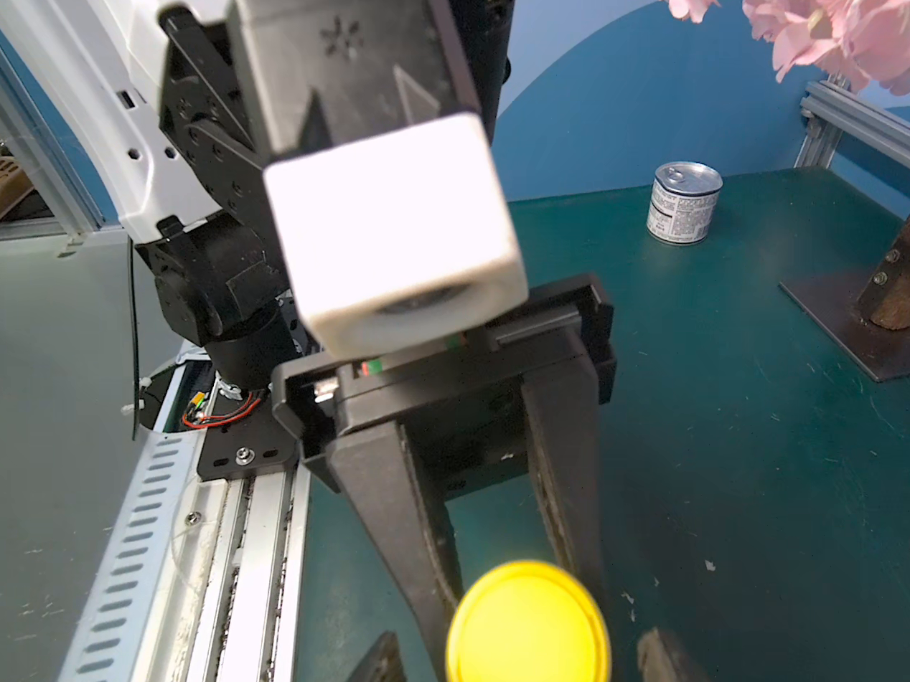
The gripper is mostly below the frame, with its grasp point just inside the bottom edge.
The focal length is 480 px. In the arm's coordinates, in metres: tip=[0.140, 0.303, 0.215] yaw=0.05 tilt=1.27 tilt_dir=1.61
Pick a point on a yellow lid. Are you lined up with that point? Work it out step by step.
Yellow lid: at (527, 657)
Spot straight below the gripper: (516, 666)
Gap right in the picture ≈ 0.002 m
Gap up in the picture ≈ 0.001 m
Picture right, in the arm's axes = (cos(yaw), sin(yaw)) = (cos(0.05), sin(0.05)) = (0.999, 0.050)
Picture up, in the arm's axes = (-sin(yaw), cos(yaw)) = (-0.050, 0.999)
Move = gap right × picture right + gap up × picture up = 0.002 × (0.999, 0.050) + 0.001 × (-0.050, 0.999) = (0.002, 0.001) m
Target = tip + move = (0.140, 0.303) + (0.002, 0.001) = (0.142, 0.304) m
Distance to move = √(0.002² + 0.001²) = 0.002 m
Lined up (within 0.02 m)? 0.002 < 0.02, so yes
